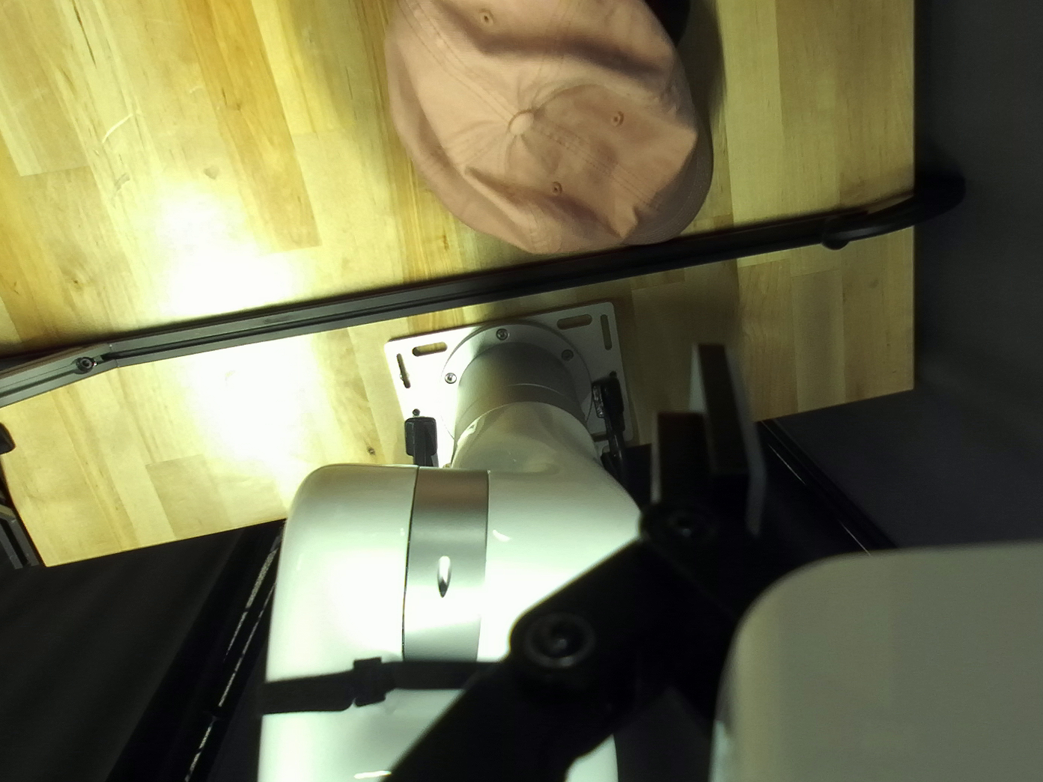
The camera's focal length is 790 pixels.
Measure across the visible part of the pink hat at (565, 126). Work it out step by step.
True span ≈ 19.1 cm
Edges: (395, 126), (704, 126)
Span in the image = 704 − 395 = 309 px
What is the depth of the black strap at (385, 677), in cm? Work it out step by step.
True span ≈ 9.6 cm
Edges: (262, 701), (476, 661)
Span in the image = √((476 − 262)² + (701 − 661)²) = 218 px
Depth = focal length × true span / span in the image = 790 × 9.6 / 218 = 34.8 cm
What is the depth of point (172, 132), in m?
0.563
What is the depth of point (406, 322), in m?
0.637
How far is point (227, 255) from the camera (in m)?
0.600
